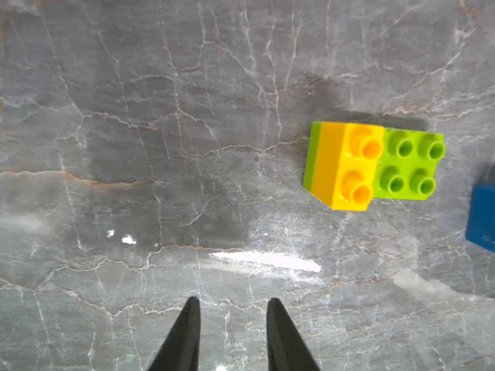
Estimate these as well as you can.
For someone facing the lens head-on, which arm, left or right, could reach the lime-green brick at column 414, row 150 without crossing their body?
left
Assuming grippers parked at each side edge of the image and the closer one picks things up, will the left gripper pick up the lime-green brick at column 414, row 150?
no
